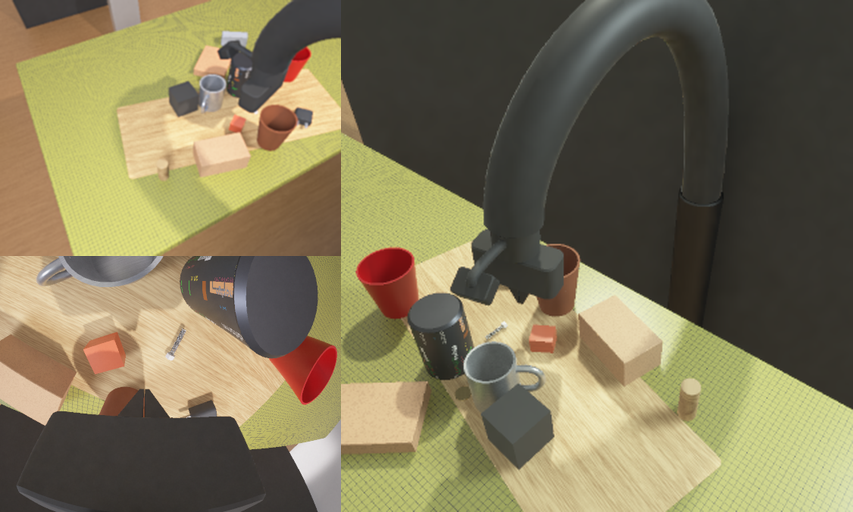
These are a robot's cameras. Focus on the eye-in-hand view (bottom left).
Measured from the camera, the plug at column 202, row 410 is 23.4 cm away.
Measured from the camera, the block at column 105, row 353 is 14.9 cm away.
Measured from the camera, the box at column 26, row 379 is 11.8 cm away.
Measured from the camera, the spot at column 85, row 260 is 9.1 cm away.
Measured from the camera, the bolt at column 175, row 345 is 17.9 cm away.
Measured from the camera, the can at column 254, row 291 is 5.8 cm away.
